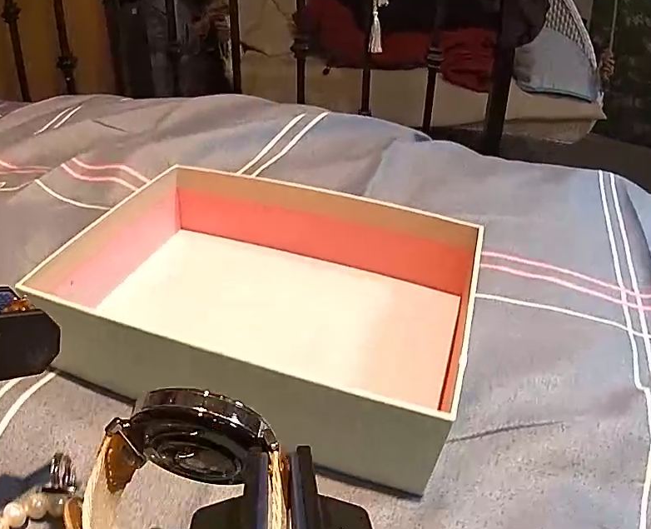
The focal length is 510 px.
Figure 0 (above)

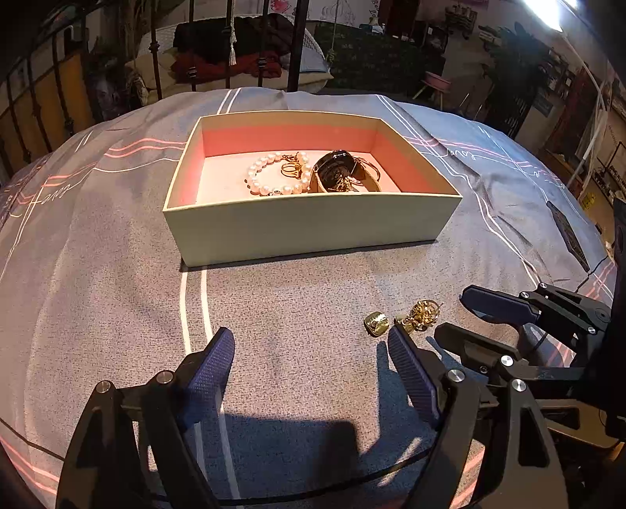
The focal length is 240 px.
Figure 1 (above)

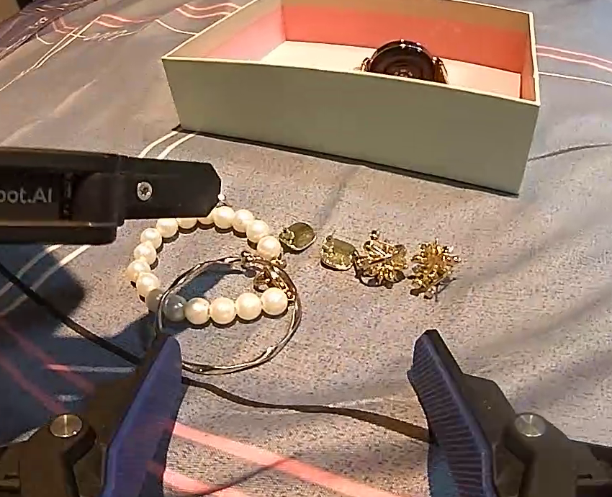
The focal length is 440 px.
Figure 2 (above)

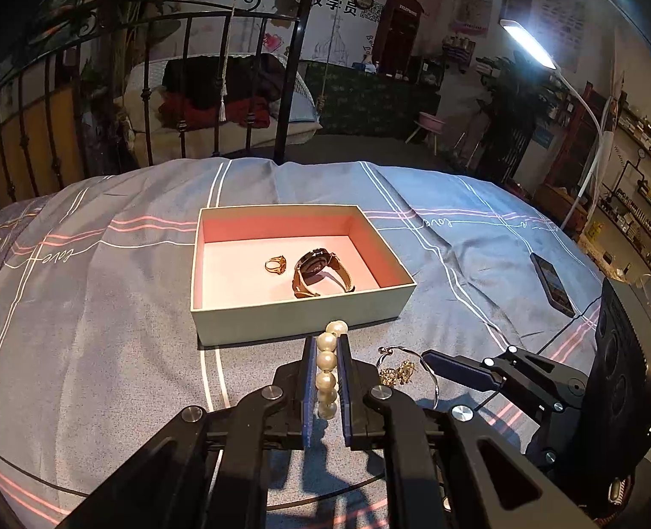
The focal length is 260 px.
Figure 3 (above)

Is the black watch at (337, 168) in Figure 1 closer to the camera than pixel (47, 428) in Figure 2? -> Nope
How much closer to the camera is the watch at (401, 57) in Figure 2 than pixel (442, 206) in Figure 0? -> 6.0 in
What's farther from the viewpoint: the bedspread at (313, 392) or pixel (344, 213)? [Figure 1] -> Pixel (344, 213)
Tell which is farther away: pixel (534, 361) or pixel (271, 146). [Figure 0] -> Pixel (271, 146)
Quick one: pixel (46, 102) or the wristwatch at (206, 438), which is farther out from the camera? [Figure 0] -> Pixel (46, 102)
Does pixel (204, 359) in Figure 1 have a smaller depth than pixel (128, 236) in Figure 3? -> Yep
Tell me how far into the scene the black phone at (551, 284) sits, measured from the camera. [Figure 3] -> 14.1 in
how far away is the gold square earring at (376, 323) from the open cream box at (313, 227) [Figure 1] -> 2.7 in
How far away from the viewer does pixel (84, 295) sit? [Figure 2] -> 6.6 in
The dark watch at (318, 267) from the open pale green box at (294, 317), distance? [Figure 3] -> 3.2 in
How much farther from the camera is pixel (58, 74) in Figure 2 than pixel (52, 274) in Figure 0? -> 5.4 in
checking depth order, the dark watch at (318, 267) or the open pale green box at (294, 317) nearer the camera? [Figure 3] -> The open pale green box
